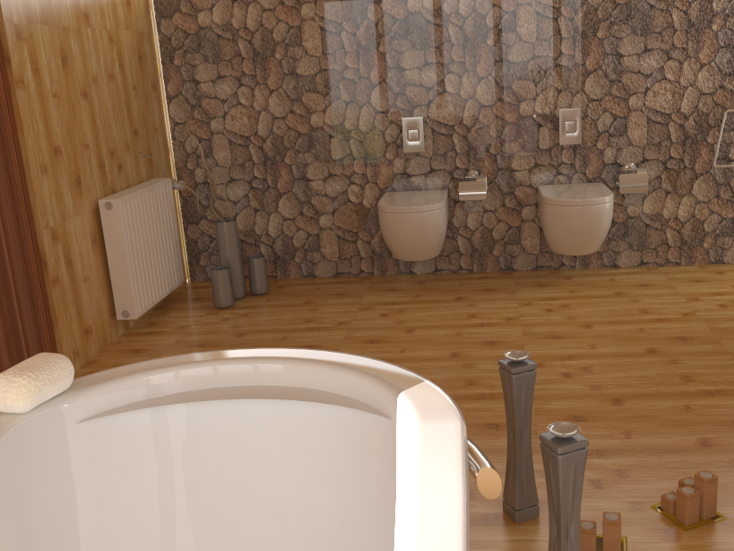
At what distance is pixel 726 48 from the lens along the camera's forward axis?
4.18 m

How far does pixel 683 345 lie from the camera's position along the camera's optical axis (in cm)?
337

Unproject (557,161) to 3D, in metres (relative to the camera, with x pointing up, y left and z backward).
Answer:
(0.64, -1.08, -4.46)

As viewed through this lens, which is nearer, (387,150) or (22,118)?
(22,118)

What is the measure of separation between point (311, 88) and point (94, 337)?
1827mm

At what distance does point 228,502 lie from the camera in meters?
1.65

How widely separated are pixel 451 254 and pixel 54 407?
3.41 meters

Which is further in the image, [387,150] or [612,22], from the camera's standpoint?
[387,150]

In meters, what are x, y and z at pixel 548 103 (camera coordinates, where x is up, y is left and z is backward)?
(0.96, -1.01, -4.39)

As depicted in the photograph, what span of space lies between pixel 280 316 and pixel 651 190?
7.18ft

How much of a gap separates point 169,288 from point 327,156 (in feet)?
3.83

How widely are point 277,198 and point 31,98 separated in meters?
1.67

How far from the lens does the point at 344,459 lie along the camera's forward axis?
1.56 m

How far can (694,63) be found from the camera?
4228 millimetres

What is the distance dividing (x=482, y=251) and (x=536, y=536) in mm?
2683

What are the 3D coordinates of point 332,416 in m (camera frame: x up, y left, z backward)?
(-0.28, 0.07, -1.56)

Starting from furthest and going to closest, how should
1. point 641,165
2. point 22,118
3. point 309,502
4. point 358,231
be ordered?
point 358,231, point 641,165, point 22,118, point 309,502

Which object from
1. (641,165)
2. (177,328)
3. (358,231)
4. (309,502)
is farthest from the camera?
(358,231)

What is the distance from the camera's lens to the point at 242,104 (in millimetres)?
4622

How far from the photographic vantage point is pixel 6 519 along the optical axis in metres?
1.37

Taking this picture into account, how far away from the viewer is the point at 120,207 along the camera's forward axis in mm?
3828

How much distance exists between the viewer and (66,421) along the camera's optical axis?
1.50 meters

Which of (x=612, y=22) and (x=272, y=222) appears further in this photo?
(x=272, y=222)
